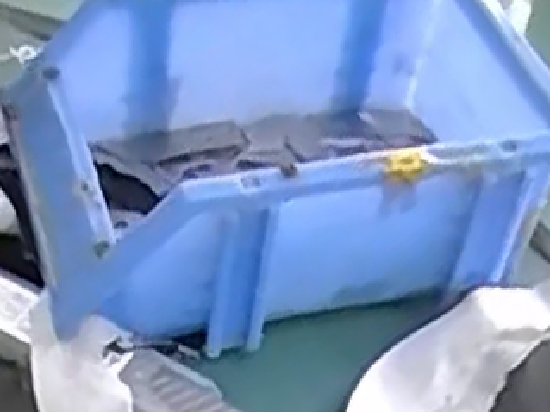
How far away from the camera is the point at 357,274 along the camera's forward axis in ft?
1.365

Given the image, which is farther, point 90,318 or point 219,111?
point 219,111

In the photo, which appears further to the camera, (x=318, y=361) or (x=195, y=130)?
(x=195, y=130)

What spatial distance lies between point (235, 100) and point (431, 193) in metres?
0.121

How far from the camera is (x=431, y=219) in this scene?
40.7 cm

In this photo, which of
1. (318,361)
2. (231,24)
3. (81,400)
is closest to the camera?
(81,400)

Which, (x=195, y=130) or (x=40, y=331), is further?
(x=195, y=130)

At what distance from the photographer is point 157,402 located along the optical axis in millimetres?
379

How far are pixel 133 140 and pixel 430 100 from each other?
129mm

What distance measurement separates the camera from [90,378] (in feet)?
1.235

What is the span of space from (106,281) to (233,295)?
4.4cm

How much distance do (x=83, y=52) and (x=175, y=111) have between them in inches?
2.07

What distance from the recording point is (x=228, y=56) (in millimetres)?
470

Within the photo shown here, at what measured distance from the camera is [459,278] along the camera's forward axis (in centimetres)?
42.2

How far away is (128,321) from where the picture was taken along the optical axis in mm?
389

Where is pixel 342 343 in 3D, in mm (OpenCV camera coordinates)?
(23, 48, 418)

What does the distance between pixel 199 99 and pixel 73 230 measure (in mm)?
108

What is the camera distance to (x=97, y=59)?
443 mm

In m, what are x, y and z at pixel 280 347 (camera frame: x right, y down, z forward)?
(0.002, 0.049, 0.416)

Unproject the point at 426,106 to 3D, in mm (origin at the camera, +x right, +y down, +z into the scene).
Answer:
(64, -42, 516)

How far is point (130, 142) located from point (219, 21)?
6.2cm

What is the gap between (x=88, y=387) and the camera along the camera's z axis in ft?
1.229

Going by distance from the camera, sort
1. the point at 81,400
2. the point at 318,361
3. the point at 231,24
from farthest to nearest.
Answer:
the point at 231,24 > the point at 318,361 > the point at 81,400
